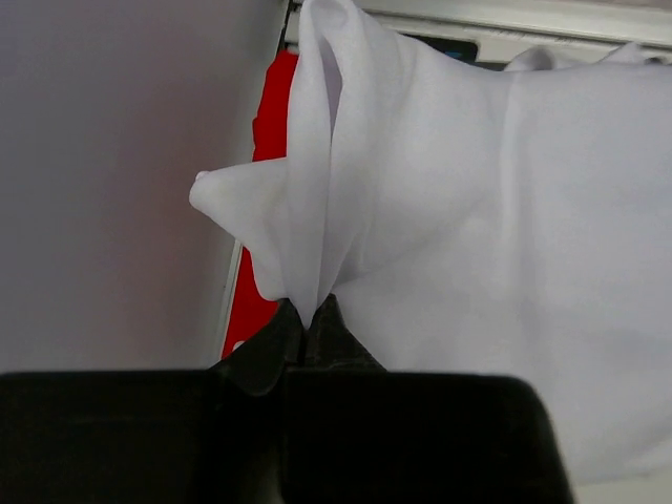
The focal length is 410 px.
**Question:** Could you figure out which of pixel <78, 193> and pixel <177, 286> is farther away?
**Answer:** Pixel <177, 286>

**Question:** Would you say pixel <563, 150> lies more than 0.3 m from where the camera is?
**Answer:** No

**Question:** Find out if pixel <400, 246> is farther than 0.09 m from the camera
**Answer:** Yes

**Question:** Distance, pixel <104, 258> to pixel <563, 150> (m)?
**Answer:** 0.245 m

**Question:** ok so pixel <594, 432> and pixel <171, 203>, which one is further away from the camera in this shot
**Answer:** Pixel <171, 203>

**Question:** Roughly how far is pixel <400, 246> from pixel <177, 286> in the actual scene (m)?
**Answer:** 0.169 m

